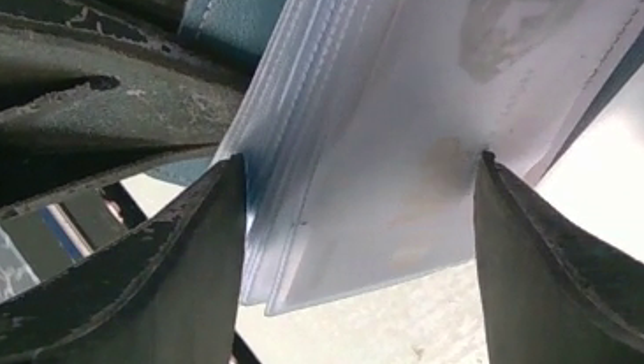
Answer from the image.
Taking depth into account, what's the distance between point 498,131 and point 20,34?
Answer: Around 8.8 cm.
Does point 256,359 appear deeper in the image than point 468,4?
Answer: Yes.
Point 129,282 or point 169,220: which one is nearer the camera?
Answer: Point 129,282.
